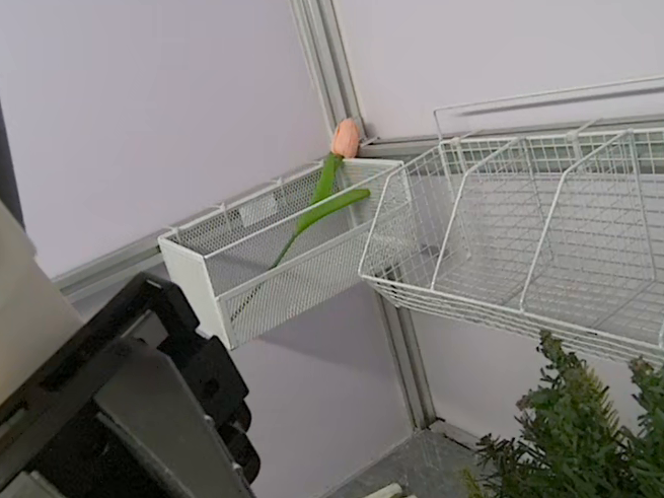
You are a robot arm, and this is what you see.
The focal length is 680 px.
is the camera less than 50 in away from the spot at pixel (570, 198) yes
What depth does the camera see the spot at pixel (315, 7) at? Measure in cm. Depth: 89.6 cm.
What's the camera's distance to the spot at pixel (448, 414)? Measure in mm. I'd say 996 mm.
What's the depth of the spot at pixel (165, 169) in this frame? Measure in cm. I'd say 83.3 cm.
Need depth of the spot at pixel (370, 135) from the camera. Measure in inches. Its depth is about 36.0 in.
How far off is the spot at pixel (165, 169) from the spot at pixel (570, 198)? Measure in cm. approx 45.6 cm
